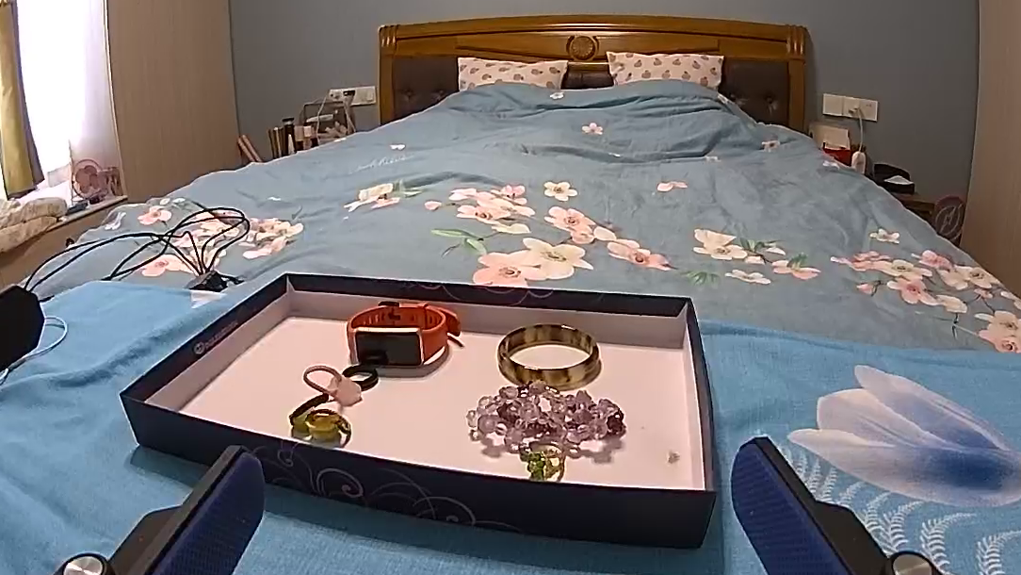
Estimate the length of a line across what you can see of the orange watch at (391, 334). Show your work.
True size ≈ 7.0 cm
Edges: (346, 333), (457, 336)
Size in the image = √((457 − 346)² + (336 − 333)²) = 111 px
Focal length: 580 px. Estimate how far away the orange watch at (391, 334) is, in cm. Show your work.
Depth = focal length × true size ÷ size in the image = 580 × 7.0 ÷ 111 = 36.6 cm
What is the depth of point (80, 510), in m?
0.219
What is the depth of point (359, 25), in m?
2.440
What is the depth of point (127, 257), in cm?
84.8
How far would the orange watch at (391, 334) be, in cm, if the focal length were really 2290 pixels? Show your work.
Depth = focal length × true size ÷ size in the image = 2290 × 7.0 ÷ 111 = 144.4 cm
